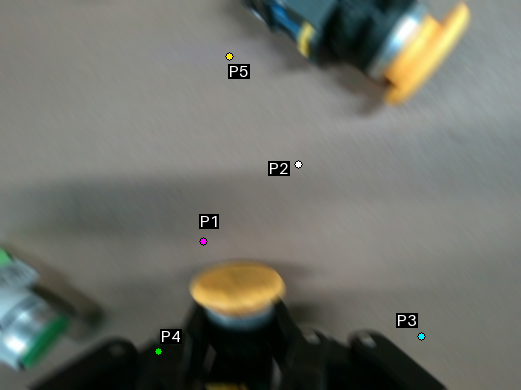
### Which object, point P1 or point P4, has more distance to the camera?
point P1

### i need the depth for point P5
approx. 13.9 centimetres

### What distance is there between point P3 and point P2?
approx. 10.1 centimetres

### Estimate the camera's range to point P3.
approx. 15.0 centimetres

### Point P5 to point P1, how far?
approx. 8.6 centimetres

